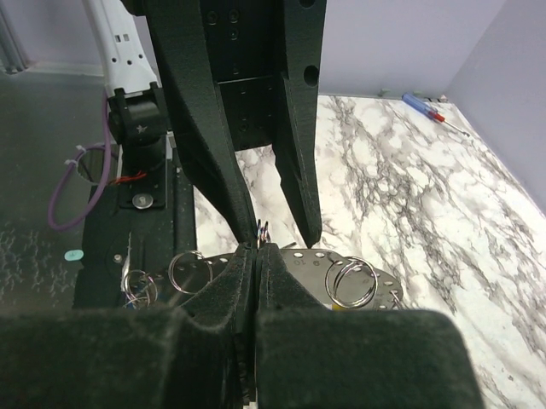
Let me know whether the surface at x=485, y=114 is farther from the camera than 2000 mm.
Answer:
no
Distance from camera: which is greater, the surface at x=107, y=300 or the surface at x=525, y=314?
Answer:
the surface at x=525, y=314
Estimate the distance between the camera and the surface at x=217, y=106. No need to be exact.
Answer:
145 mm
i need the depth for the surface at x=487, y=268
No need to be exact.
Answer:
576 mm
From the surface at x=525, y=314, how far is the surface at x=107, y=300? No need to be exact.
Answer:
630 mm
